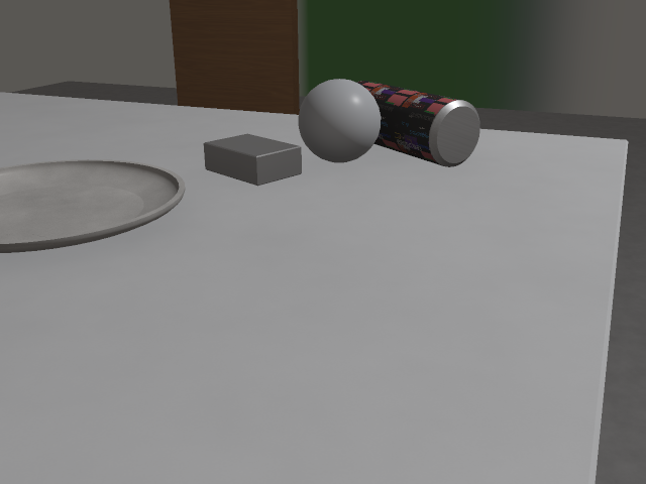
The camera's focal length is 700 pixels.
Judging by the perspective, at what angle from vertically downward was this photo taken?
~69 deg
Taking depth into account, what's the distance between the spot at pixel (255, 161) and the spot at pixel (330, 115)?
~71 millimeters
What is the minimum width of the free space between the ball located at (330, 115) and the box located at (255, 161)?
~16 millimeters
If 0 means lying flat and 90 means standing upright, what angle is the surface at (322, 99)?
~49 deg
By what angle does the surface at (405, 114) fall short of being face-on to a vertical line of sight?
~61 deg
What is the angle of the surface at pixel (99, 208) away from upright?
~90 deg
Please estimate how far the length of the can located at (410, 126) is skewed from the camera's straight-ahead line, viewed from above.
~32 deg
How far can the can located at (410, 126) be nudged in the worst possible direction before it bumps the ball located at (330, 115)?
~6 millimeters
